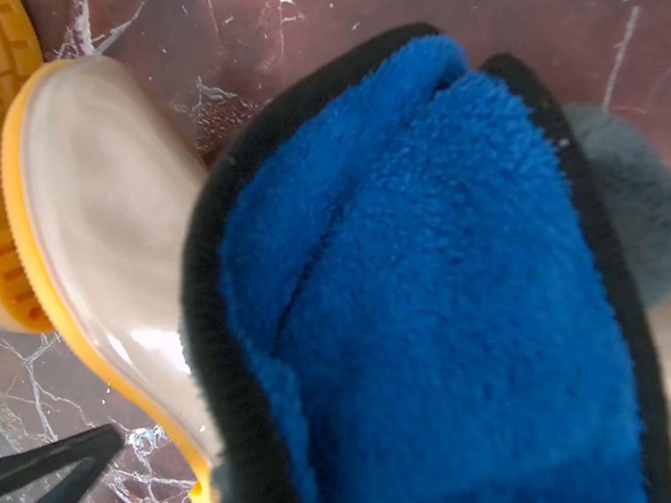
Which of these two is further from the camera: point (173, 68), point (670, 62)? point (173, 68)
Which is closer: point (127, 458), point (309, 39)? point (309, 39)
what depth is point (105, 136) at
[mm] 129 mm
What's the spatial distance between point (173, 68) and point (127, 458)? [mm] 292 mm
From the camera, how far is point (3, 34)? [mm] 197 mm
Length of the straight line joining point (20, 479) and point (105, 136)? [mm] 138 mm
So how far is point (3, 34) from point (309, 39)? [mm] 179 mm
